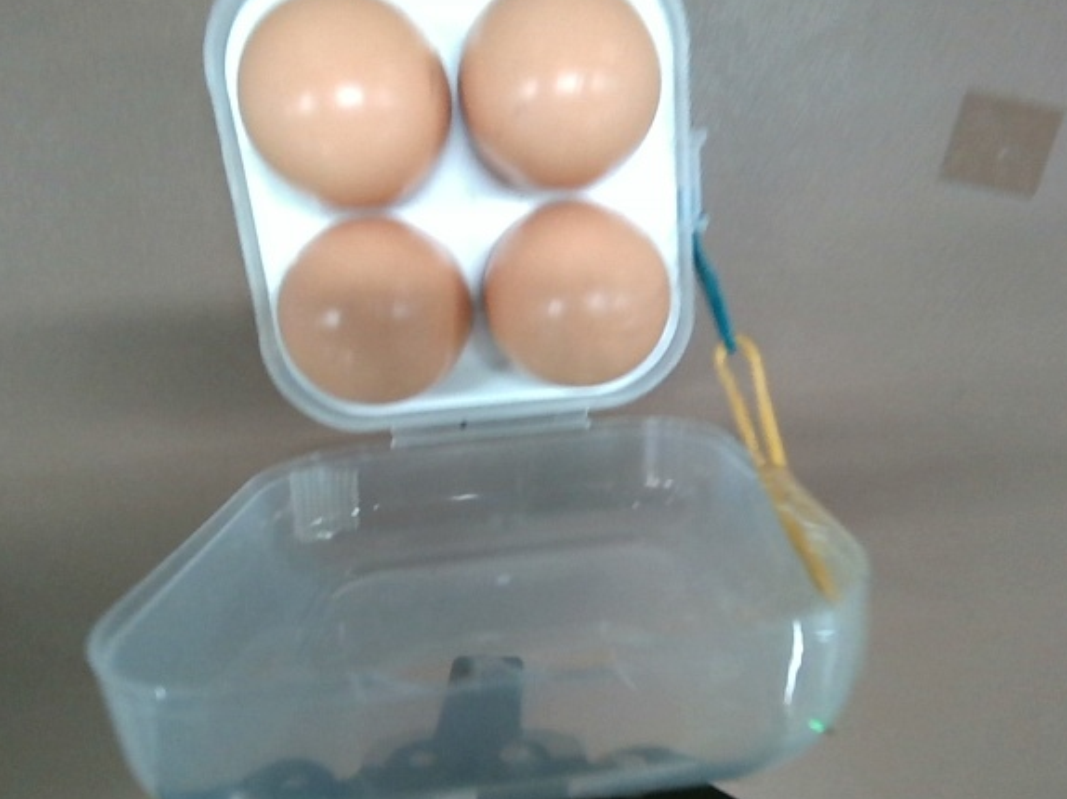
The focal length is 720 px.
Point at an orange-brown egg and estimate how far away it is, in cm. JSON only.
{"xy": [575, 290], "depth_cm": 14.7}
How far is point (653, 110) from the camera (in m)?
0.14
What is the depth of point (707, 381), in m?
0.21
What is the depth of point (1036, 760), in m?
0.27
